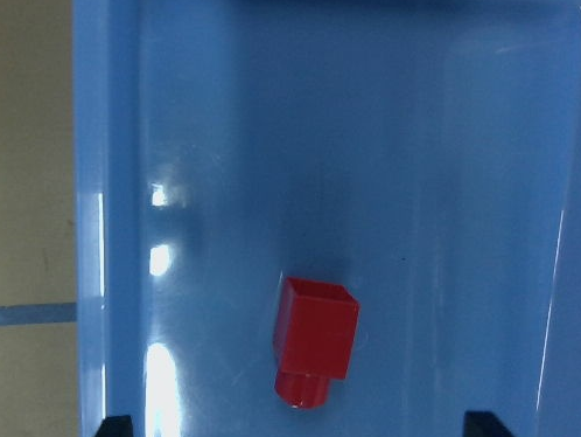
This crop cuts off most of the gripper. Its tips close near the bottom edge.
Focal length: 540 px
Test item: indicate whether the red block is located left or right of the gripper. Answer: right
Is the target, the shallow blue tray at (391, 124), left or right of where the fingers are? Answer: right
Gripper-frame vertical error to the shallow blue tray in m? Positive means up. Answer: 0.097
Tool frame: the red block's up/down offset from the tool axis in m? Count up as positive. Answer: 0.010
